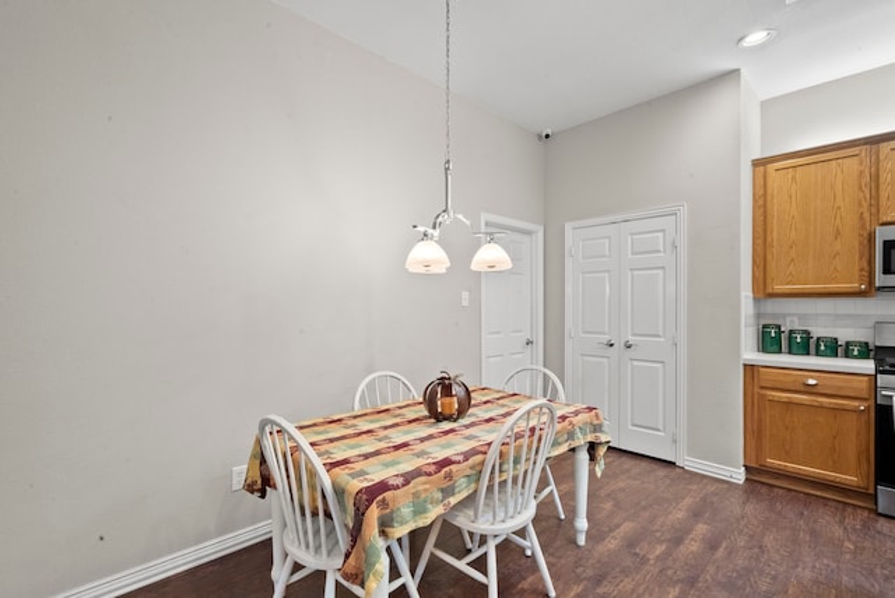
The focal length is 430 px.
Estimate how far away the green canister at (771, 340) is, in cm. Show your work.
Endpoints: (770, 323), (770, 353)
Real span ≈ 23.4 cm
Apparent span = 353 − 323 = 30 px
Distance from the camera = focal length × real span / apparent span = 430 × 23.4 / 30 = 335.4 cm
